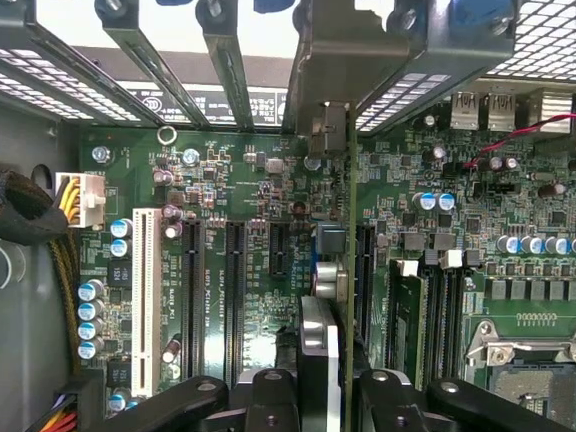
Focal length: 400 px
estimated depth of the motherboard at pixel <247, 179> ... 19.1 centimeters.
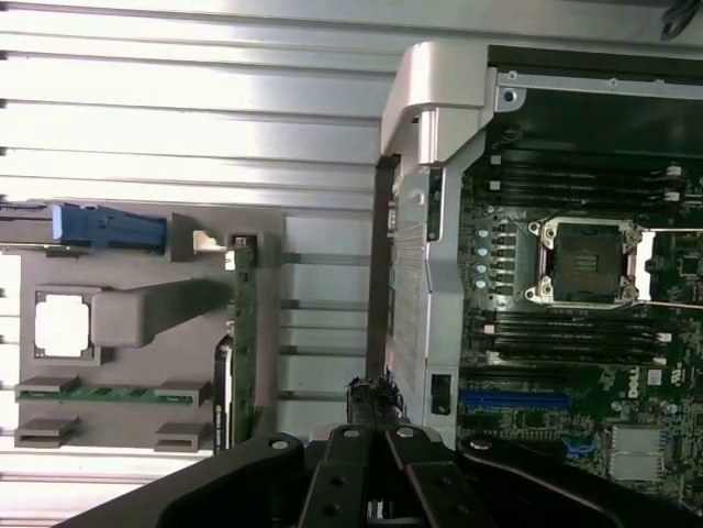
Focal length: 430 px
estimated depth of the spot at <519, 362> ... 36.1 centimeters.
